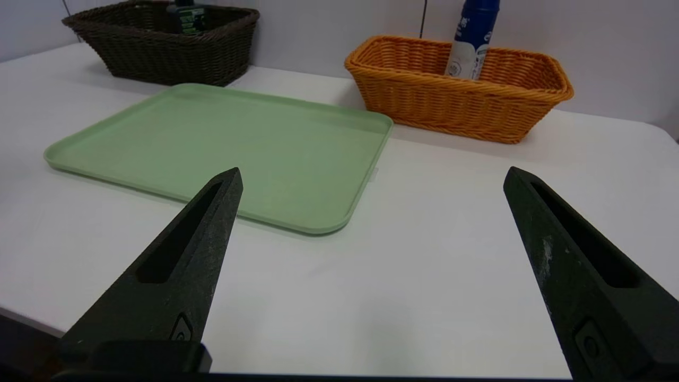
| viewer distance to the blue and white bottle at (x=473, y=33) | 46 cm |
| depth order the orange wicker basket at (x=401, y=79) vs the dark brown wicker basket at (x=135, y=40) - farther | the dark brown wicker basket |
